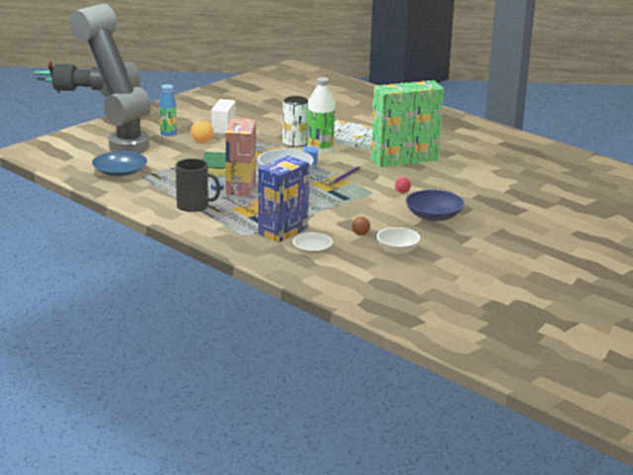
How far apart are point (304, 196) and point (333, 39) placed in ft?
9.633

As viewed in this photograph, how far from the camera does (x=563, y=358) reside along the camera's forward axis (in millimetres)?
2342

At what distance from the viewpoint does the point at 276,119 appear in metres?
3.452

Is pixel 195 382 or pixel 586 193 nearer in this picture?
pixel 586 193

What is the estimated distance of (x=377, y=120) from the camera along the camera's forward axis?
10.273 feet

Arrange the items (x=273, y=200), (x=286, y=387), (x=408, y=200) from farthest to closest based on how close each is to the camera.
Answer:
(x=286, y=387)
(x=408, y=200)
(x=273, y=200)

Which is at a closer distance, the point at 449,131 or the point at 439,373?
the point at 439,373

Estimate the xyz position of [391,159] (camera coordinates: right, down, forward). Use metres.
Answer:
(0.190, -0.197, 3.159)

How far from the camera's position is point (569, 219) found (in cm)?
290.4

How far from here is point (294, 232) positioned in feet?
9.141

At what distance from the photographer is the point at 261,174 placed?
271.9 cm

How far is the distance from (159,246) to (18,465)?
1211mm

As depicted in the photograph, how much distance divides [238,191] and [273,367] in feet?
2.138

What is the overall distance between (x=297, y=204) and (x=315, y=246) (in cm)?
10.6

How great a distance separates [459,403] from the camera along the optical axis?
3.285 meters

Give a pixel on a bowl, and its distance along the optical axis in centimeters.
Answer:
(398,239), 276.2 centimeters

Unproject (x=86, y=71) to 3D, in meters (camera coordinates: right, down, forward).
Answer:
(-0.624, -0.450, 3.375)

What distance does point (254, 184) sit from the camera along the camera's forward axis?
303.2cm
